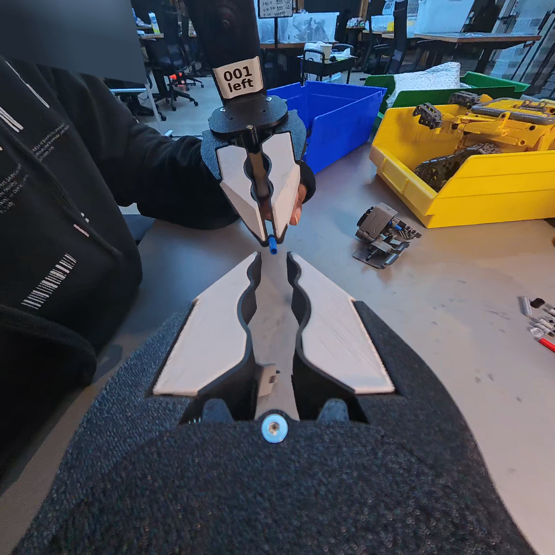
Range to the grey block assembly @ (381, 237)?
29.8 cm.
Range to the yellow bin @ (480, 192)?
28.6 cm.
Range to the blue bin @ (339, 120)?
41.5 cm.
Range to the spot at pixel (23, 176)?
17.5 cm.
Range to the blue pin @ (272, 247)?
15.0 cm.
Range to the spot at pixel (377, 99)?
48.5 cm.
